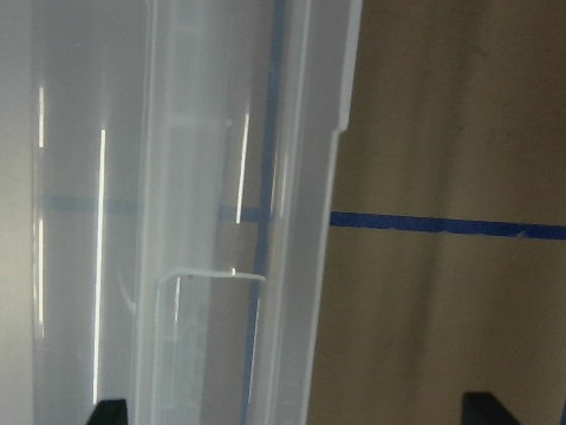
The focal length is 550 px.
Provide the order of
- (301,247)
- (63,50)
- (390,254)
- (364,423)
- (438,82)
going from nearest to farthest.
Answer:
1. (301,247)
2. (63,50)
3. (438,82)
4. (390,254)
5. (364,423)

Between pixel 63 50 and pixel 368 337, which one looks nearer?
pixel 63 50

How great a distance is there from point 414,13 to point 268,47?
94mm

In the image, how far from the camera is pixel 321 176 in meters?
0.205

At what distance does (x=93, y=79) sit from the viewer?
0.336 metres

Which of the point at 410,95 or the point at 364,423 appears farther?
the point at 364,423

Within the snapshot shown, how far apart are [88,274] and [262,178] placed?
0.135 meters

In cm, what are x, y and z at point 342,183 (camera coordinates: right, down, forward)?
(4.0, -2.0, 37.0)

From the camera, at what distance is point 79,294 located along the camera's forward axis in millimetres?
368

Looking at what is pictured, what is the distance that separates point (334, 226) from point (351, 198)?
22mm

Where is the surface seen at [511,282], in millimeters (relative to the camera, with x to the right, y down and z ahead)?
(161, 50, 395)

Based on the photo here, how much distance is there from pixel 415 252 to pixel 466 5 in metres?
0.164

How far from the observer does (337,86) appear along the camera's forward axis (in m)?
0.196

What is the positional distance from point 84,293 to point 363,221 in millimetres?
197

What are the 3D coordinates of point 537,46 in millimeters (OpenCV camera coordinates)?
(162, -106, 356)

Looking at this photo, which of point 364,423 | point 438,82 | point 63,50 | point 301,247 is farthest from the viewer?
point 364,423

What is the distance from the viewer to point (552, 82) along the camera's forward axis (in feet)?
1.188

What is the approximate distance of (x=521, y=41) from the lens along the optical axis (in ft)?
1.164

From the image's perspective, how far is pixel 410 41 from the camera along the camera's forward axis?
1.149 feet

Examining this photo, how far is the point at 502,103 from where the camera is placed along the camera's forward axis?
364 mm

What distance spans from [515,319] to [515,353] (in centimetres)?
2.7

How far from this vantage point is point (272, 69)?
1.141ft

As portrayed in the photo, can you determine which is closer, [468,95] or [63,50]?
[63,50]
